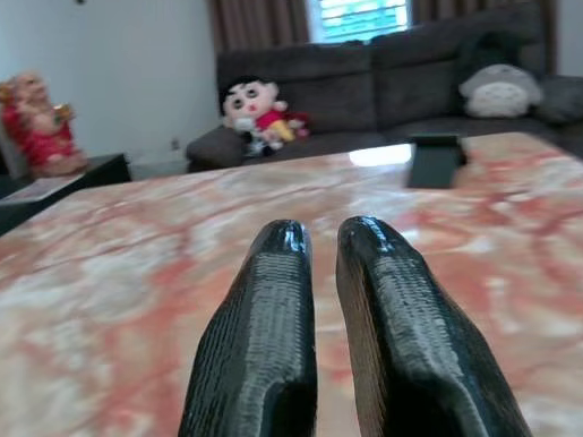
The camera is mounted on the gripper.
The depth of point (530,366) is 294 millimeters.
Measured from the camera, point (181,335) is 385 millimeters away.
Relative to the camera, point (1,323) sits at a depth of 457 millimeters.
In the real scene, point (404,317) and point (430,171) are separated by 581 millimeters, point to point.
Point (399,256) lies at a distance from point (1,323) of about 500 millimeters.
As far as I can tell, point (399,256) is 75 millimeters from the camera.
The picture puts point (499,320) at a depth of 339 millimeters.
